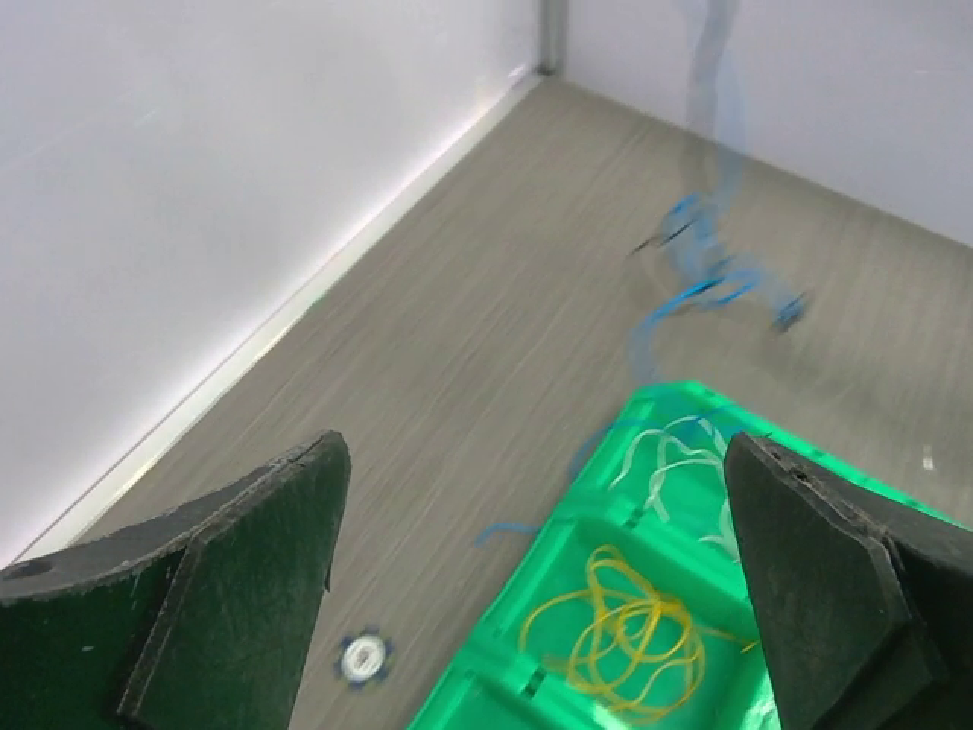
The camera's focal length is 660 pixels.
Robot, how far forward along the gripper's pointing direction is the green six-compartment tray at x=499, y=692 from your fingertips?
About 2.2 centimetres.
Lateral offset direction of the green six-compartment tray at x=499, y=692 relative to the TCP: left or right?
Left.
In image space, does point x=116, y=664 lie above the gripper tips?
No.
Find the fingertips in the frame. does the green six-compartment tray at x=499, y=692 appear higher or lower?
Lower.
